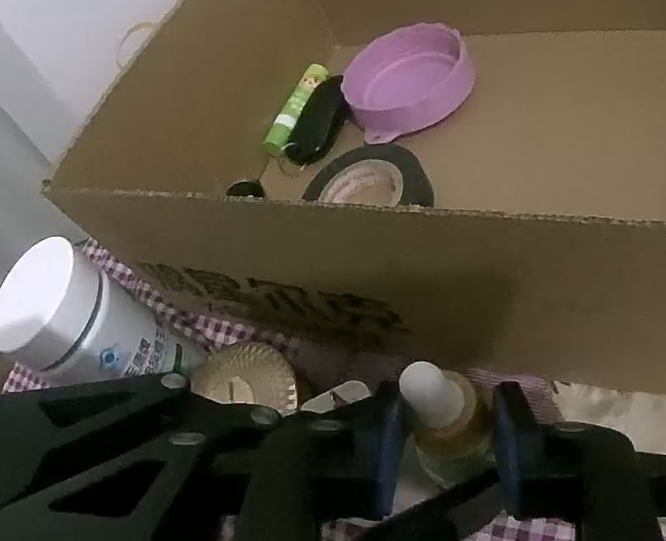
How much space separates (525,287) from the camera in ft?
0.534

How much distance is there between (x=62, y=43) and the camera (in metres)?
0.829

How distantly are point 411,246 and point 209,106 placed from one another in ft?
0.663

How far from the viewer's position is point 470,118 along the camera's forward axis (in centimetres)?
31.6

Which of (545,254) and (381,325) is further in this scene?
(381,325)

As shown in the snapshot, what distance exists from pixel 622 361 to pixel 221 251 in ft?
0.467

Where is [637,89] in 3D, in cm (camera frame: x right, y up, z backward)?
(14.8, 9.0, -27.8)

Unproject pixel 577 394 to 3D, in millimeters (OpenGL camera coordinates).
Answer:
(87, -46, -216)

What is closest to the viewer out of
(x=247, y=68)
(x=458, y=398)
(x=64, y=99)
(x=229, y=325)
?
(x=458, y=398)

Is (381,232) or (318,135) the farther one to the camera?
(318,135)

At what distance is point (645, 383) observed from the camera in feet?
0.634

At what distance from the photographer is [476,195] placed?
0.286 metres

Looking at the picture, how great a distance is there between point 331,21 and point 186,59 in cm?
12.5

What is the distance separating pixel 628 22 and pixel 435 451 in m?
0.274

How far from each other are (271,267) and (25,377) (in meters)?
0.253

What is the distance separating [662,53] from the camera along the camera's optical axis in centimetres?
28.3

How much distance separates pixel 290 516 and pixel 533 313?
122 millimetres

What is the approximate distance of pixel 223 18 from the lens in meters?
0.326

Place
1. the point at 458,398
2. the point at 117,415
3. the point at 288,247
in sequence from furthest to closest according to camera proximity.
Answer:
the point at 288,247 → the point at 117,415 → the point at 458,398

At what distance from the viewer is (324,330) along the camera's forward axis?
0.265m

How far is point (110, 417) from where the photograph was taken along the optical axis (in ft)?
0.497

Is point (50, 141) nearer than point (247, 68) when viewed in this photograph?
No

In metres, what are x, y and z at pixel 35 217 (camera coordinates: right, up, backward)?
(-0.618, 0.100, -1.206)
